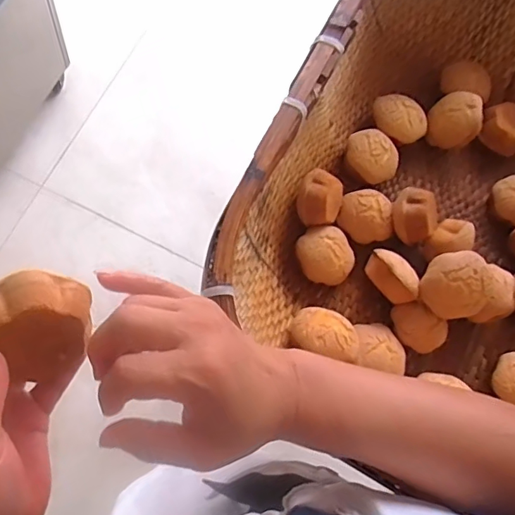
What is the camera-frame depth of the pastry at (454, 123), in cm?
64.8
